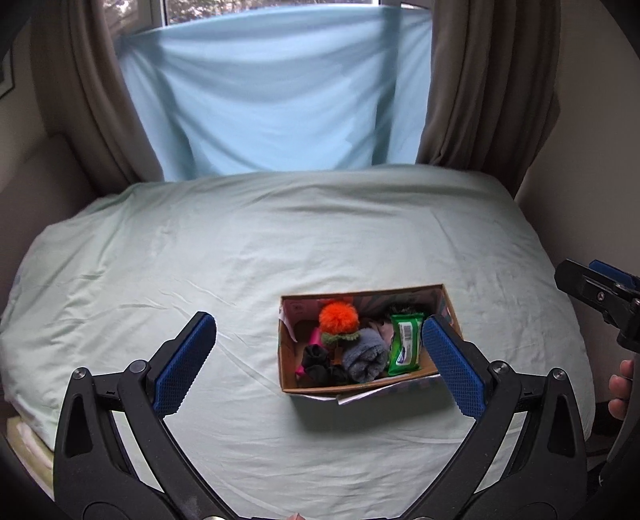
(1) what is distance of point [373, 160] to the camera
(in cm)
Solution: 101.3 cm.
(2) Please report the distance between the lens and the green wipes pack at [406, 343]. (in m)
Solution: 0.371 m.
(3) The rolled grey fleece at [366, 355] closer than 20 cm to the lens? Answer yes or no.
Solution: No.
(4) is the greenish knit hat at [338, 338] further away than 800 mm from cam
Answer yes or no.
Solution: No.
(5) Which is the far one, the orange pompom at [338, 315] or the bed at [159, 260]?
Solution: The bed.
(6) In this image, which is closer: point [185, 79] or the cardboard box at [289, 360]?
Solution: The cardboard box at [289, 360].
